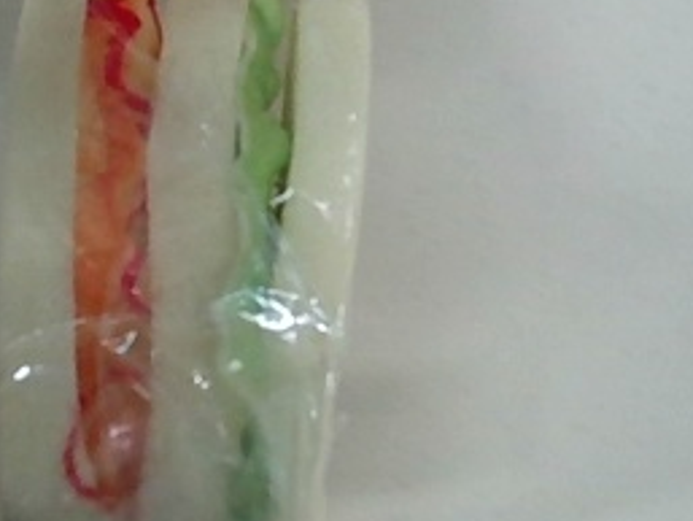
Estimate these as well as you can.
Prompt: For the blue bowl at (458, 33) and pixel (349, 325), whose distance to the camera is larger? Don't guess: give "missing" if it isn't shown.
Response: missing

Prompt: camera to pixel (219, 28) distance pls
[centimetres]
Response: 13.7 cm from the camera.

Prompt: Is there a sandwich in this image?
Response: Yep.

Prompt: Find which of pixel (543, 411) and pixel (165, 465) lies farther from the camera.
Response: It's pixel (543, 411).

